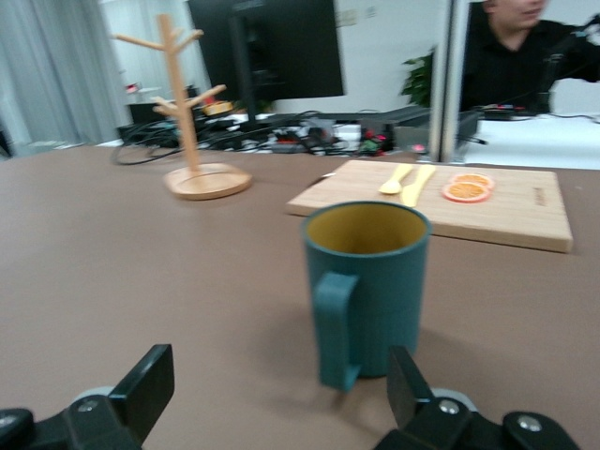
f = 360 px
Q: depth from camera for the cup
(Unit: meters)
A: 0.219 m
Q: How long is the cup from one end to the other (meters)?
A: 0.119 m
